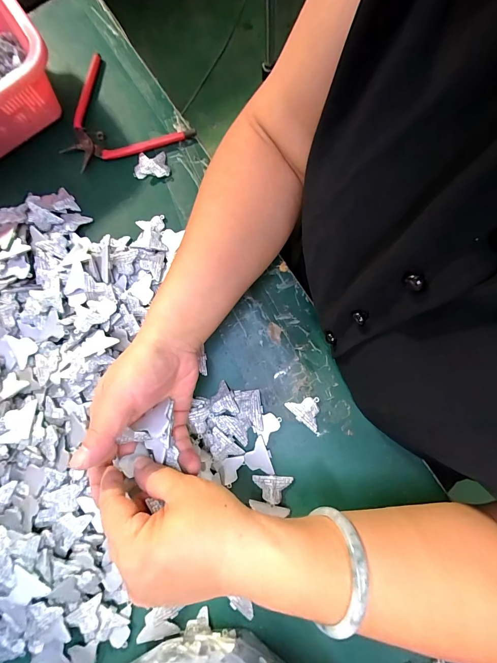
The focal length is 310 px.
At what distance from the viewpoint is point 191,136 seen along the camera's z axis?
1.118 ft

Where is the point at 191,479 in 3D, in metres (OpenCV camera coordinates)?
(-0.039, 0.102, 0.212)

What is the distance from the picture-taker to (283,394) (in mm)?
293

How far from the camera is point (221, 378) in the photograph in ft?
0.992

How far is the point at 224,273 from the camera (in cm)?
25.7

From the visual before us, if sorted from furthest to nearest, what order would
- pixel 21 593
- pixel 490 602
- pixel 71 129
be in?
1. pixel 71 129
2. pixel 21 593
3. pixel 490 602

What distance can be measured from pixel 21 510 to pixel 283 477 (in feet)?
0.759

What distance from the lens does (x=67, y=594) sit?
0.270 metres

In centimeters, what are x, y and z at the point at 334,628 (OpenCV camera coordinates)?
(5.1, 17.8, 18.4)

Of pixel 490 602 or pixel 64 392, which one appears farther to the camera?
pixel 64 392

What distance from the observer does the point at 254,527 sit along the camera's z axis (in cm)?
18.9

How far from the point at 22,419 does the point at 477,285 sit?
36.4 centimetres

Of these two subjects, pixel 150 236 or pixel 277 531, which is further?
pixel 150 236

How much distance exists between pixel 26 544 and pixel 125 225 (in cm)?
30.8

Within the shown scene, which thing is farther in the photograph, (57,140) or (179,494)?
(57,140)

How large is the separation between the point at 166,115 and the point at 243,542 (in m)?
0.417

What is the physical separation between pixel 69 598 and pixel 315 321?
0.334 metres

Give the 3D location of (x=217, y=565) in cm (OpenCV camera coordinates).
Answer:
(-1.8, 13.5, 17.8)

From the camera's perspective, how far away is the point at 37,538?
26.4 centimetres

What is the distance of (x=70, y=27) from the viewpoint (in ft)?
1.209

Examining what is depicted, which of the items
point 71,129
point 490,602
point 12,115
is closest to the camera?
point 490,602

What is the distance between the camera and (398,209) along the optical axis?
0.165 metres

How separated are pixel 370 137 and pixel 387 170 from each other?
0.074 ft
